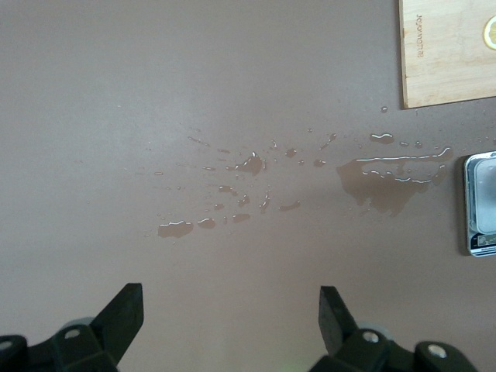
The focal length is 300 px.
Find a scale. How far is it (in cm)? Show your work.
Position in the image: (479, 166)
Endpoints: (480, 153), (480, 256)
Span in the image = 256 − 153 = 103 px
Real span ≈ 20.2 cm
Distance from the camera = focal length × real span ÷ span in the image = 300 × 20.2 ÷ 103 = 58.8 cm
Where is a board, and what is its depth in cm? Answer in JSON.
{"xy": [448, 61], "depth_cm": 52.8}
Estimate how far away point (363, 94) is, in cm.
55.1
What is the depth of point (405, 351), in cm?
10.6
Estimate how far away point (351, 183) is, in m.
0.583
